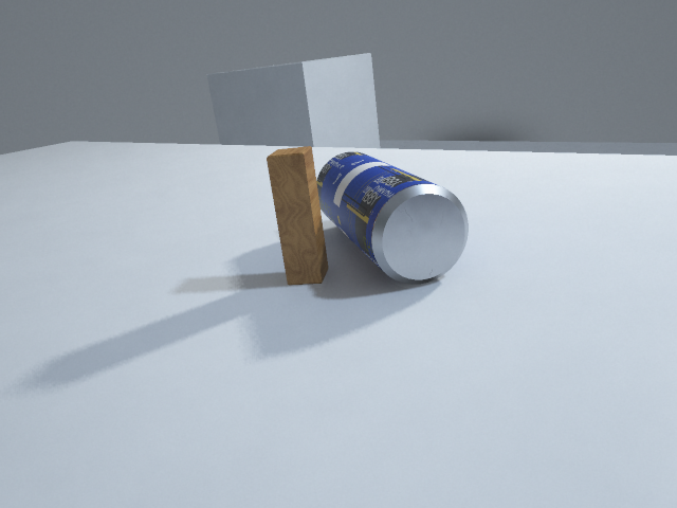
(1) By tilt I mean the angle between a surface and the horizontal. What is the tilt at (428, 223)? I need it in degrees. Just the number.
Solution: 90
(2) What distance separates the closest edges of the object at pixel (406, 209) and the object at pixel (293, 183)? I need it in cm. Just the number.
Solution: 1.4
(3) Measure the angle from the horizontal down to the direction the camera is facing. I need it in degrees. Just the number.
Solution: 20
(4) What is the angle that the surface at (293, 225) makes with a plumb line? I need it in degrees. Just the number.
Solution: 0
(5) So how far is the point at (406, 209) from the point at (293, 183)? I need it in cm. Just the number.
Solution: 6.1
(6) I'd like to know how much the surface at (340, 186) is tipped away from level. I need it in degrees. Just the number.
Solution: 54
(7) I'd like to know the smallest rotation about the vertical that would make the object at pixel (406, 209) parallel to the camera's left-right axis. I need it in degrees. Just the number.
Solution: 75
